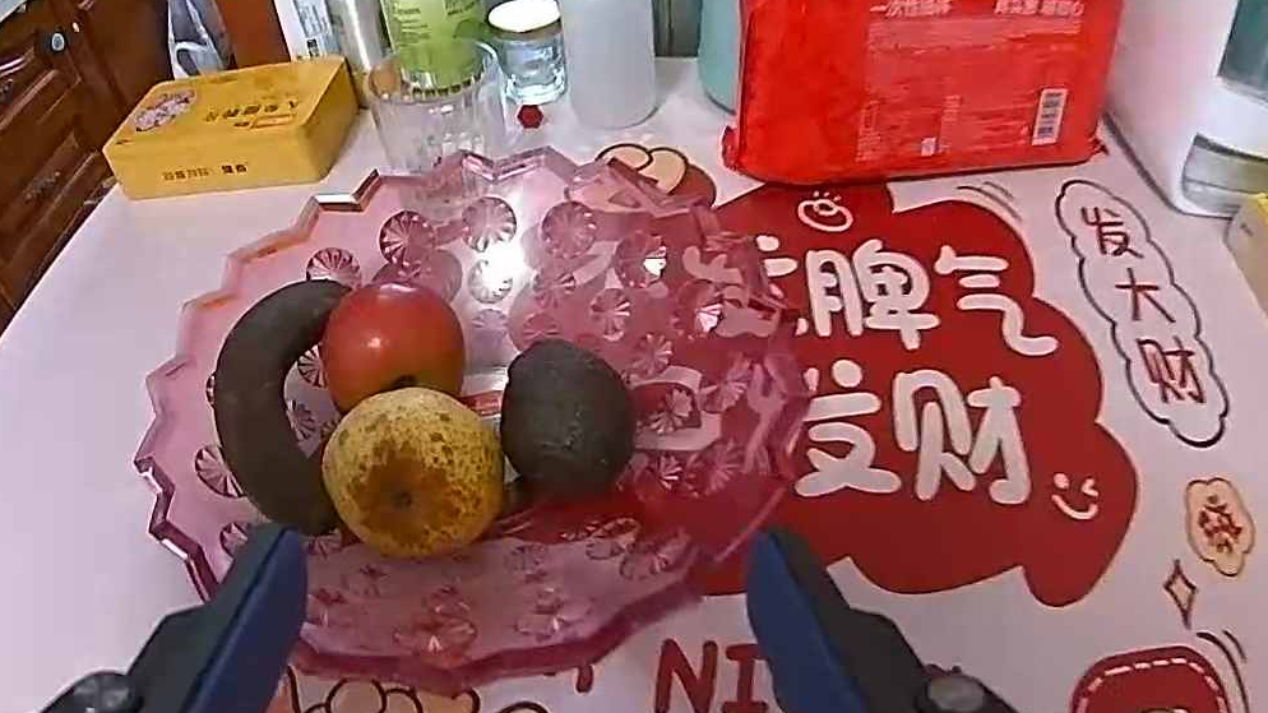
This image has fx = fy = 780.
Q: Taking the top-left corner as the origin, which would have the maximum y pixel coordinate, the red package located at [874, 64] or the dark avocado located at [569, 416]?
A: the dark avocado
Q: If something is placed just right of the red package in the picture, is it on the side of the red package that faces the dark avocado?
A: no
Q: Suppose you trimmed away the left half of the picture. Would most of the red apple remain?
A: no
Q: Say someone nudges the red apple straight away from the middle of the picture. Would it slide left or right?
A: left
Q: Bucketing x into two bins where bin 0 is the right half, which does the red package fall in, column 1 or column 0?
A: column 0
